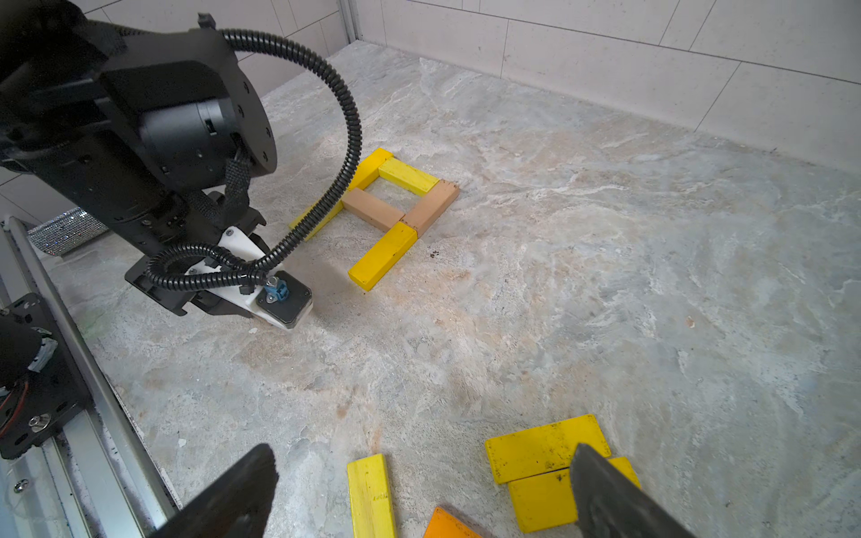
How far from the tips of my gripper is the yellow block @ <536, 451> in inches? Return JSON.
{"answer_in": 7.2}
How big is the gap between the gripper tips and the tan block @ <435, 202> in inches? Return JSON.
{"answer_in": 13.1}
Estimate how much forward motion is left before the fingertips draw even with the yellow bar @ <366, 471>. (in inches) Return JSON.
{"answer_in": 3.5}
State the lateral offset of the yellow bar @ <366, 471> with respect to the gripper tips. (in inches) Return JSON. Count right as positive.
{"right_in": -1.6}
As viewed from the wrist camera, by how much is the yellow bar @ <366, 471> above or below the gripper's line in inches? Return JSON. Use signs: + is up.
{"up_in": -5.6}
